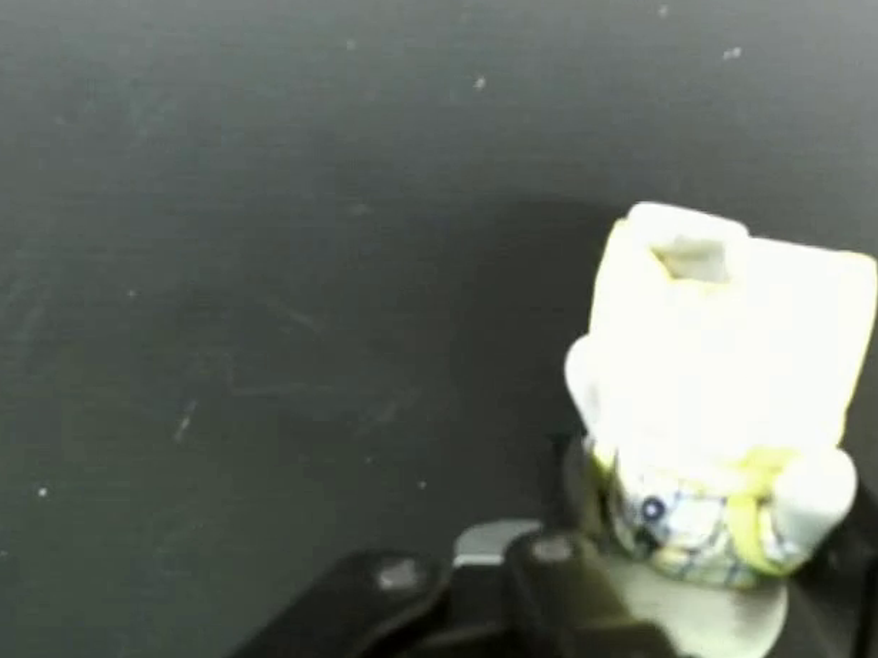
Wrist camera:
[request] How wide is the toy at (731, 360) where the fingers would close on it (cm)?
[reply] 4.2 cm
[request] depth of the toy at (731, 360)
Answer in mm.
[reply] 147 mm
